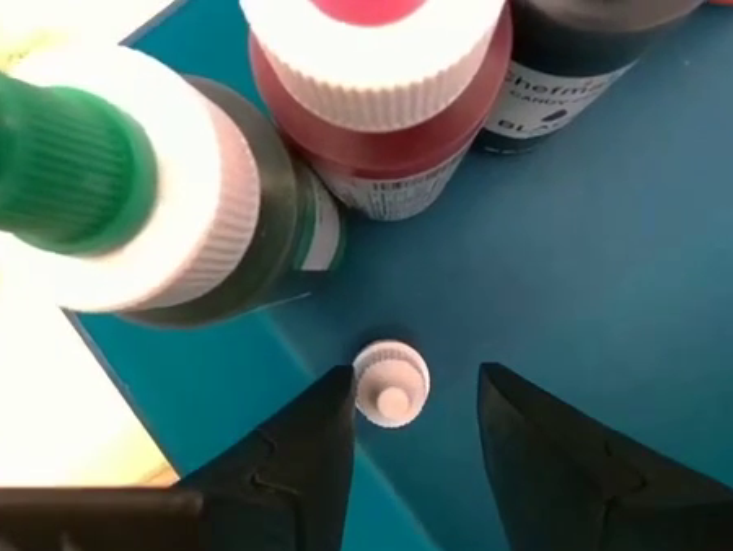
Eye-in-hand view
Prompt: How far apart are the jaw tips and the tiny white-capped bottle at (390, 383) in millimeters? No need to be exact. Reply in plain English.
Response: The distance from the fingertips to the tiny white-capped bottle at (390, 383) is 14 millimetres.

